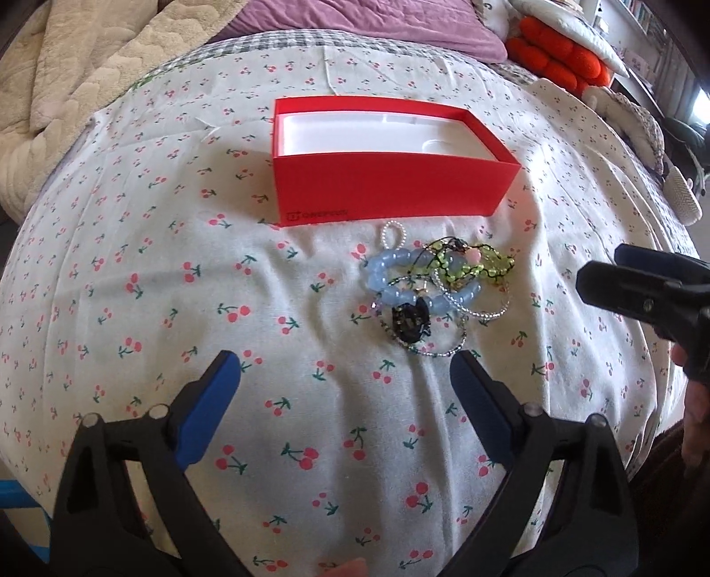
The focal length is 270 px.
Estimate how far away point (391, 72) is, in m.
0.329
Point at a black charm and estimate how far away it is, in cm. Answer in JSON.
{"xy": [409, 326], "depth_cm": 14.8}
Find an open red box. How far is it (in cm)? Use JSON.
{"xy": [382, 195], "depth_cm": 17.4}
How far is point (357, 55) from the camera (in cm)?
31.4
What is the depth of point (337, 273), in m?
0.168
